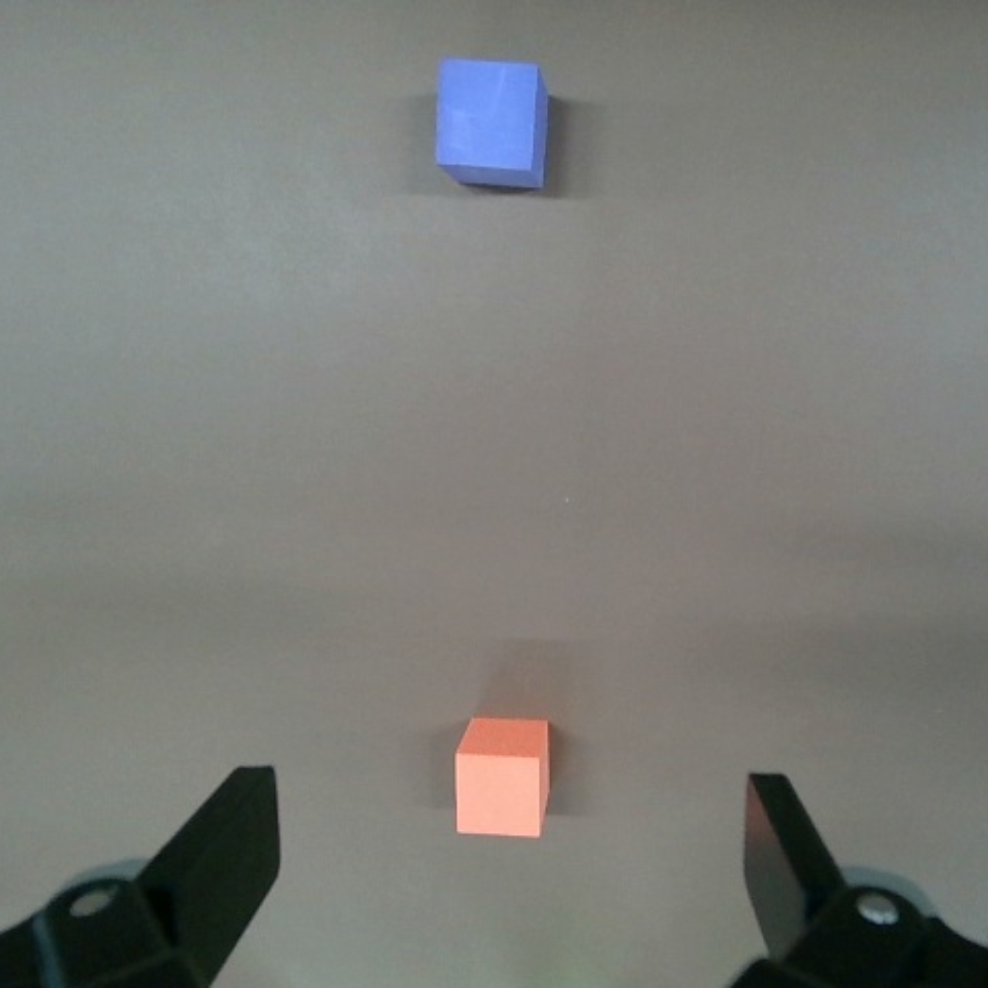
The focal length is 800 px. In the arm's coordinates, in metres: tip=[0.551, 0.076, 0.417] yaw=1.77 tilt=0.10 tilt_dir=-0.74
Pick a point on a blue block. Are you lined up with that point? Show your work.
Blue block: pixel (490, 101)
Where the gripper would land: (597, 478)
Error right in the picture ≈ -0.061 m
Error up in the picture ≈ 0.238 m
Picture right, in the arm's axes = (cos(yaw), sin(yaw)) = (cos(1.77), sin(1.77)) = (-0.198, 0.980)
Picture up, in the arm's axes = (-sin(yaw), cos(yaw)) = (-0.980, -0.198)
Move = error right · picture right + error up · picture up = -0.061 · (-0.198, 0.980) + 0.238 · (-0.980, -0.198) = (-0.221, -0.107) m
Target = tip + move = (0.551, 0.076) + (-0.221, -0.107) = (0.330, -0.031) m
Length of the move = √((-0.221)² + (-0.107)²) = 0.246 m
Lined up (within 0.02 m)? 0.246 ≥ 0.02, so no
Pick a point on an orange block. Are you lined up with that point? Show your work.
Orange block: pixel (499, 752)
Where the gripper would land: (597, 478)
Error right in the picture ≈ -0.070 m
Error up in the picture ≈ -0.194 m
Picture right, in the arm's axes = (cos(yaw), sin(yaw)) = (cos(1.77), sin(1.77)) = (-0.198, 0.980)
Picture up, in the arm's axes = (-sin(yaw), cos(yaw)) = (-0.980, -0.198)
Move = error right · picture right + error up · picture up = -0.070 · (-0.198, 0.980) + (-0.194) · (-0.980, -0.198) = (0.204, -0.030) m
Target = tip + move = (0.551, 0.076) + (0.204, -0.030) = (0.755, 0.046) m
Length of the move = √(0.204² + (-0.030)²) = 0.206 m
Lined up (within 0.02 m)? 0.206 ≥ 0.02, so no
